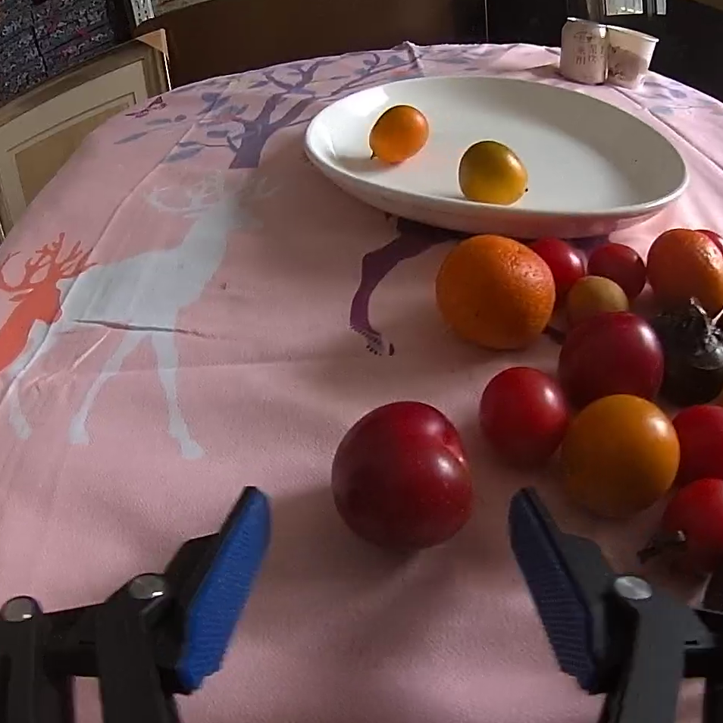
[request] What's the actual width across the red plum?
[reply] 3.6 cm
[request] I want to know how far the white oval plate is from the camera.
[reply] 27.2 cm
